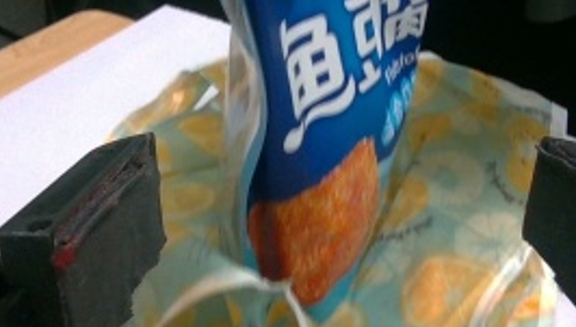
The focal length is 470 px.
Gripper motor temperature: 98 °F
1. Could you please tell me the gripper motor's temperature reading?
98 °F
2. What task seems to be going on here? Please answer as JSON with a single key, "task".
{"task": "picking up or placing a blue snack packet"}
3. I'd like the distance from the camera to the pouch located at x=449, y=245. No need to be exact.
about 25 cm
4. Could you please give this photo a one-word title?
Snack
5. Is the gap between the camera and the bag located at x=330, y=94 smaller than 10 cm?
no
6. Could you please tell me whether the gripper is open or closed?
It's open
